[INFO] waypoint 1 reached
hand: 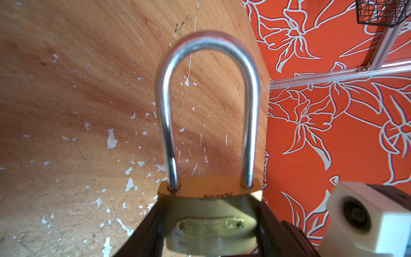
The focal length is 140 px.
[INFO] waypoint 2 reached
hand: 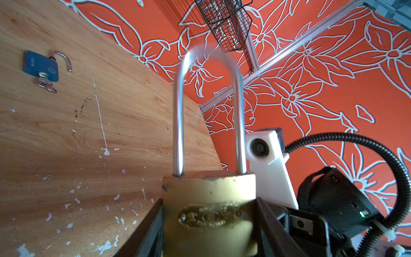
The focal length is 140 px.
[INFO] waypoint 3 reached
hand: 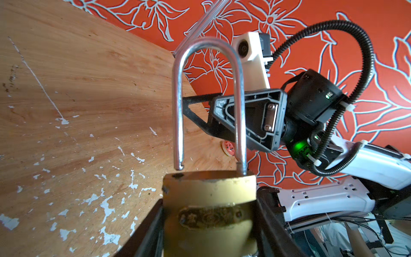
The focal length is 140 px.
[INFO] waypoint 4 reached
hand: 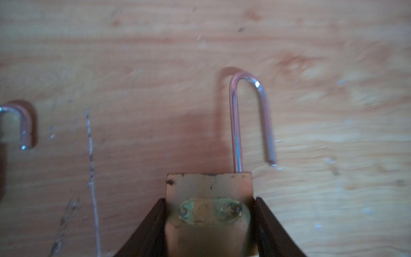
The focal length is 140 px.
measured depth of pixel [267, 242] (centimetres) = 6.2
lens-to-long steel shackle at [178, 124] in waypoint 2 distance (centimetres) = 9.0
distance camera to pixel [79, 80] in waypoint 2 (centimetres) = 28.4
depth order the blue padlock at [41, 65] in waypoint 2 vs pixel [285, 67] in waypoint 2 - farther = pixel [285, 67] in waypoint 2
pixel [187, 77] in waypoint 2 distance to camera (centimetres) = 71.2
